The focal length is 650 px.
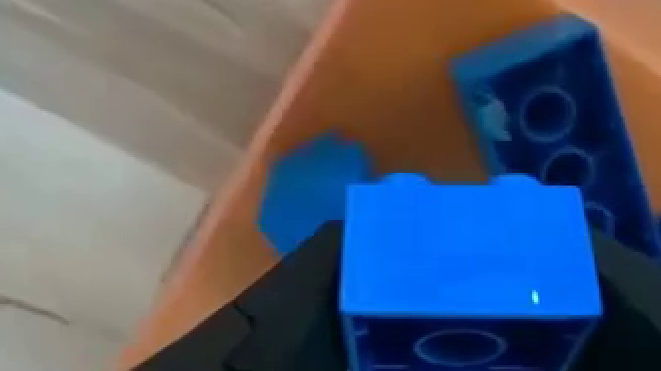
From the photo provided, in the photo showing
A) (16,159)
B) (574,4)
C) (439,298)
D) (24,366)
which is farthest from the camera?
(24,366)

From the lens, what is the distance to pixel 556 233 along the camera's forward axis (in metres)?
0.079

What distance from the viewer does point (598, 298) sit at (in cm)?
7.4

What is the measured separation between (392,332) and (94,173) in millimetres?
118

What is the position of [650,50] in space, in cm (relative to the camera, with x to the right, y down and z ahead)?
(8.2, -3.4, 15.6)

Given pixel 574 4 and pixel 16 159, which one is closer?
pixel 574 4

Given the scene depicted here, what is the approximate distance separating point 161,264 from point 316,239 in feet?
0.325

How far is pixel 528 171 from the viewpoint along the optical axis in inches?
5.74

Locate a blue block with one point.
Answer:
(467, 300)

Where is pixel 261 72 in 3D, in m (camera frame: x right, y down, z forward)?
(-0.017, -0.028, 0.162)

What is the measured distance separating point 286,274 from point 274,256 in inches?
3.88

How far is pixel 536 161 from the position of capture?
14.5cm

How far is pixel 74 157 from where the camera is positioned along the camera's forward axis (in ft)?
0.564

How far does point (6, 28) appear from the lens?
0.158m

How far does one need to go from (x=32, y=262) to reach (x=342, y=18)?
108 millimetres

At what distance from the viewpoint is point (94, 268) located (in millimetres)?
186

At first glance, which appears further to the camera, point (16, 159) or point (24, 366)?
point (24, 366)

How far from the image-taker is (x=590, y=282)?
0.248 feet
